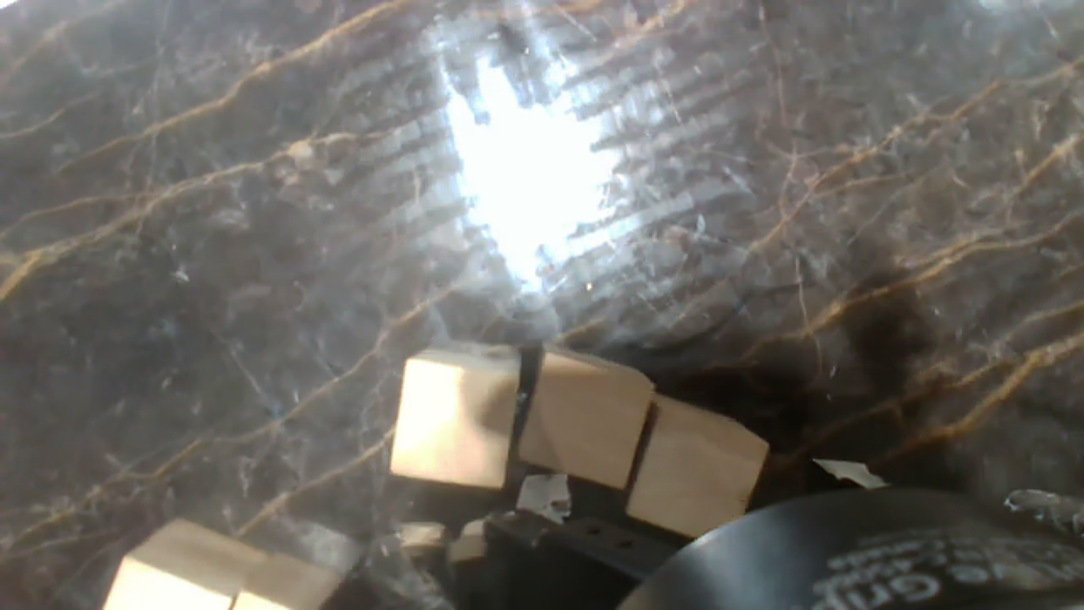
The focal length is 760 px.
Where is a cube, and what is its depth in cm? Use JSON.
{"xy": [461, 380], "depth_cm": 19.6}
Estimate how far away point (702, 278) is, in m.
0.229
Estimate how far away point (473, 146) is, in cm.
22.4
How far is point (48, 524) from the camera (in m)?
0.223
